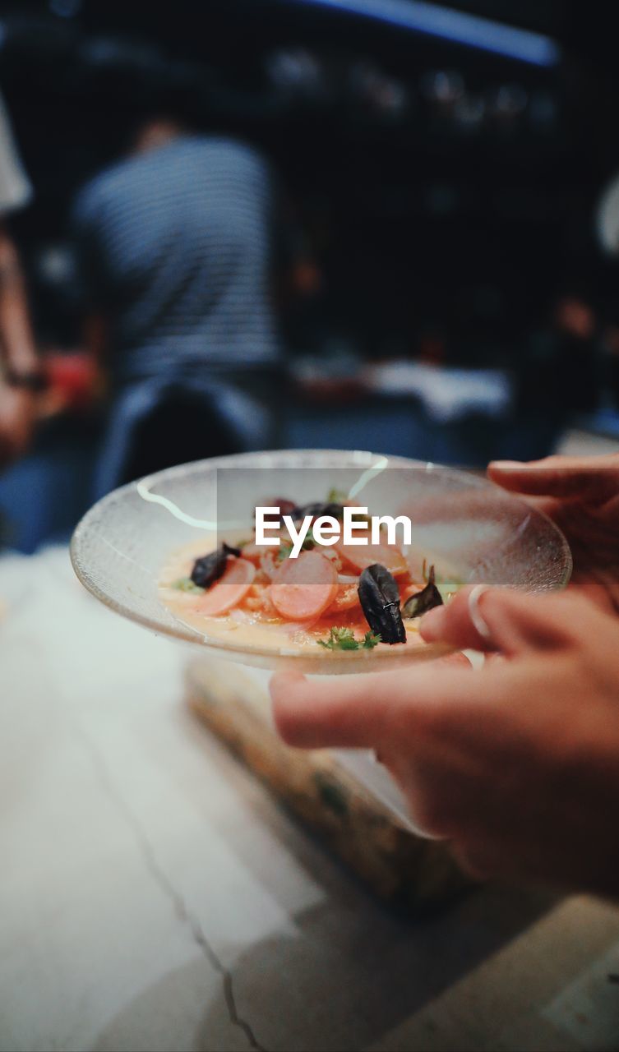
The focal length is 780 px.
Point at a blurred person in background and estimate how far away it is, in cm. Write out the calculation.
Position in the image: (180, 295)
Edge pixels: (158, 71), (183, 459)
Apparent size = √((183 - 158)² + (459 - 71)²) = 389 px
Physical size ≈ 85.0 cm
Distance from the camera = focal length · physical size / apparent size = 780 · 85.0 / 389 = 170.4 cm
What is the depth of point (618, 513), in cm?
69.0
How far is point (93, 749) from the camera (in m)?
0.813
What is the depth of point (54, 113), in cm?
242.5
